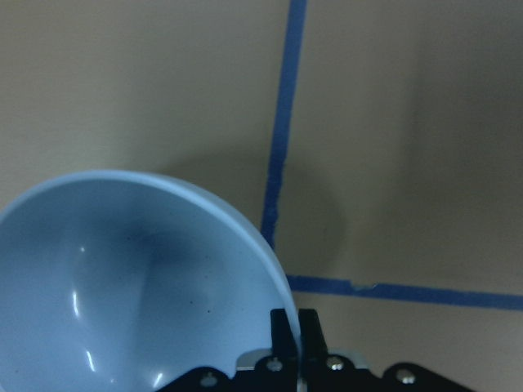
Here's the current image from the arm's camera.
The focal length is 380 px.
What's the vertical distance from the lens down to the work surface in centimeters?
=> 23.1 centimetres
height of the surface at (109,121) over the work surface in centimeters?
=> 0.0 centimetres
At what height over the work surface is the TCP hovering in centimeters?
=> 7.7 centimetres
